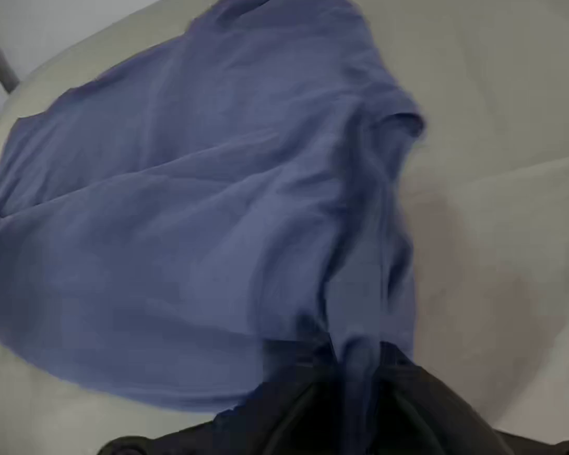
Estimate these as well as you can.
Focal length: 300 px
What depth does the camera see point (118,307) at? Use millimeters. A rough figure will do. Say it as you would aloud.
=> One hundred sixty millimetres.
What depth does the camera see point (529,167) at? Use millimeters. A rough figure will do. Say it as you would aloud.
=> One hundred eighteen millimetres.
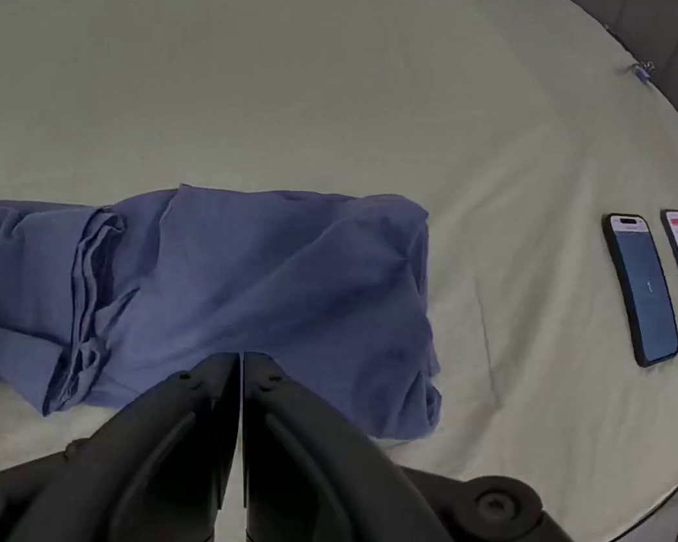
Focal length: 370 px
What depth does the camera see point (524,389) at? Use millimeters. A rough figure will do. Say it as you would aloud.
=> Two hundred forty-two millimetres.
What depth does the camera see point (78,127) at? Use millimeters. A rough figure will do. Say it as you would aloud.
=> Two hundred seventy-nine millimetres.
